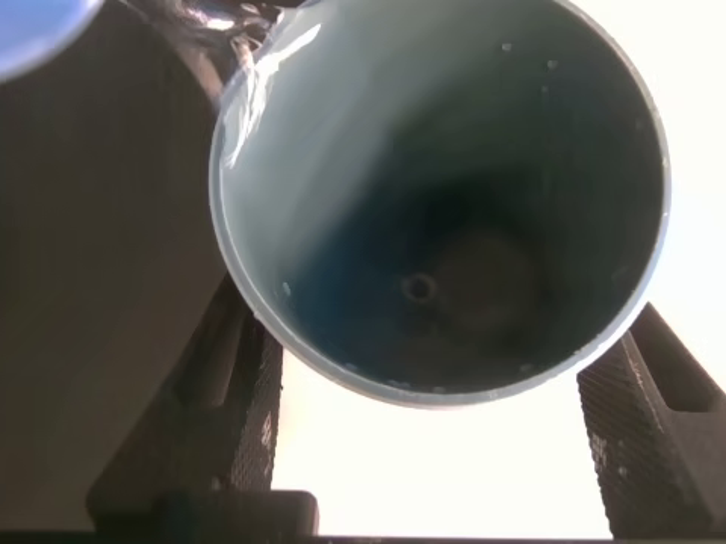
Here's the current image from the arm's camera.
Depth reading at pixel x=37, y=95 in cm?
20.5 centimeters.

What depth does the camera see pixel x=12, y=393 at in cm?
20.7 centimeters.

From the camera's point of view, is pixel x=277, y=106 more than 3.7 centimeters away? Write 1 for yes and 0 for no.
1

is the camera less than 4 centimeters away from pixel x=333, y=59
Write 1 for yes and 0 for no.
0

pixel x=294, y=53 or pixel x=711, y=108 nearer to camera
Pixel x=294, y=53.

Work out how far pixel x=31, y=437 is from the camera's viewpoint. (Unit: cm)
20.7 centimeters.

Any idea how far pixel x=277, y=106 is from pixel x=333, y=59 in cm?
1.4 centimeters.

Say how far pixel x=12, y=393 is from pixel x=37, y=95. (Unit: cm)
12.2 centimeters.

